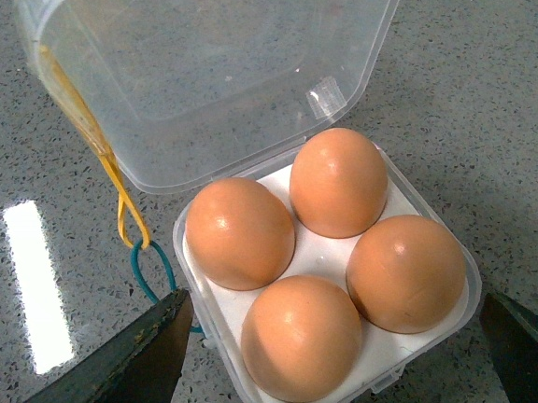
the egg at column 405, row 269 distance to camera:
119 millimeters
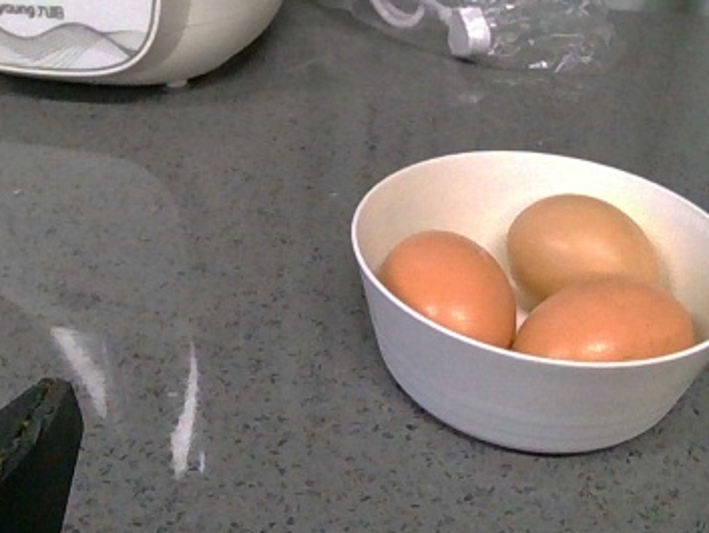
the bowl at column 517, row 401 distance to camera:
208 millimeters
